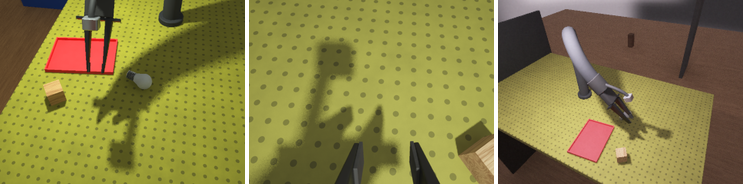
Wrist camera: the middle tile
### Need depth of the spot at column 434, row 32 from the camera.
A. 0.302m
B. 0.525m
A. 0.302m

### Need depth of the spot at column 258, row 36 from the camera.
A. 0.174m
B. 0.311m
B. 0.311m

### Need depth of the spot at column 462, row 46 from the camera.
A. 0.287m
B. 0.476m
A. 0.287m

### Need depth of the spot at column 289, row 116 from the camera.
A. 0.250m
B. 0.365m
A. 0.250m

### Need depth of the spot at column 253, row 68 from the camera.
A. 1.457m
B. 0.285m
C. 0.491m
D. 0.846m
B. 0.285m

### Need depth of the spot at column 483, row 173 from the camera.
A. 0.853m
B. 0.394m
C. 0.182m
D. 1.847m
C. 0.182m

